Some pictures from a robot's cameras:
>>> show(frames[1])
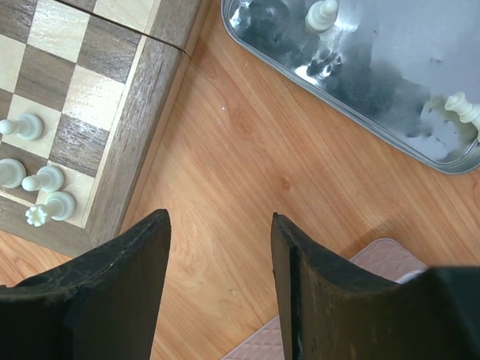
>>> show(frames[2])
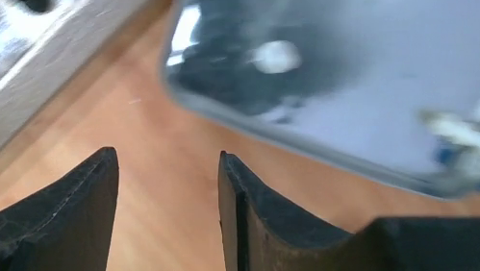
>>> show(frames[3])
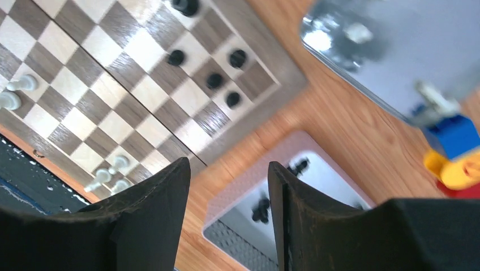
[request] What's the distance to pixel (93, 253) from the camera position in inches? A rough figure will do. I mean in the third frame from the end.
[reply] 4 inches.
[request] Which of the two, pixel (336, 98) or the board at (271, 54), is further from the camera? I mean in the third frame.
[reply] pixel (336, 98)
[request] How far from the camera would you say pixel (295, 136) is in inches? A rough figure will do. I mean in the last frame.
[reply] The depth is 11 inches.
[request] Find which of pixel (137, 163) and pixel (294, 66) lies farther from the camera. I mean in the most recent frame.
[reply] I'd go with pixel (137, 163).
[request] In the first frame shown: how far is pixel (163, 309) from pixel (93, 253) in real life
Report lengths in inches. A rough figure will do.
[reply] The distance is about 6 inches.
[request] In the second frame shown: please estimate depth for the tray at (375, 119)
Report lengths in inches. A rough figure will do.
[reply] 9 inches or so.
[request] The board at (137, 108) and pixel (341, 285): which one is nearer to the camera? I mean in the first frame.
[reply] That would be pixel (341, 285).
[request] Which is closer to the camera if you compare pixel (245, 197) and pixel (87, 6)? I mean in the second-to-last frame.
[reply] Pixel (245, 197), it seems.
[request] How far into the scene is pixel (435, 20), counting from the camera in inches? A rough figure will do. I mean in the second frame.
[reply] The depth is 9 inches.
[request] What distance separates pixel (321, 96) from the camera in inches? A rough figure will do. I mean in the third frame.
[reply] Roughly 10 inches.
